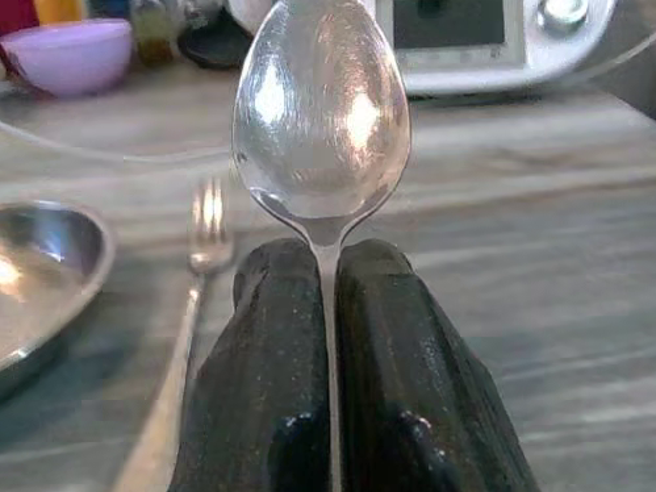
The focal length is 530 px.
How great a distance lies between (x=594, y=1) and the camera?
0.44m

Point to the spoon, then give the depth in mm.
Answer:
(321, 100), 118 mm

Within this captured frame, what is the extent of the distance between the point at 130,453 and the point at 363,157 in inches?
5.18

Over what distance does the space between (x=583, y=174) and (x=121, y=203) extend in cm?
29.3

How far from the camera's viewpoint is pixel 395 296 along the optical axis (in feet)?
0.25

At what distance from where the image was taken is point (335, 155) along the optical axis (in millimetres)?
117

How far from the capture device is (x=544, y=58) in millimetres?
443

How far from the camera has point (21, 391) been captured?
20.2 cm

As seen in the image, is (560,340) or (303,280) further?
(560,340)

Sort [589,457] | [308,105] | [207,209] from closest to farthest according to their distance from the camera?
[308,105], [589,457], [207,209]

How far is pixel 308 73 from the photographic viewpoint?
0.12 metres

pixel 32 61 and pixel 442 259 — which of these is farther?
pixel 32 61

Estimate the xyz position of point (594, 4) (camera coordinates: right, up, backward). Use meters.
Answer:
(0.213, 0.194, -0.441)

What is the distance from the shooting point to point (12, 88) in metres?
0.62

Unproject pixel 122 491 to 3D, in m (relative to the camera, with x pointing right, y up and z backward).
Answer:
(-0.064, -0.077, -0.162)

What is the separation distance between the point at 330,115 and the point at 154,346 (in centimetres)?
14.6

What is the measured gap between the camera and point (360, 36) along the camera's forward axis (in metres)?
0.12

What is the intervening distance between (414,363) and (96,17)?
746 mm
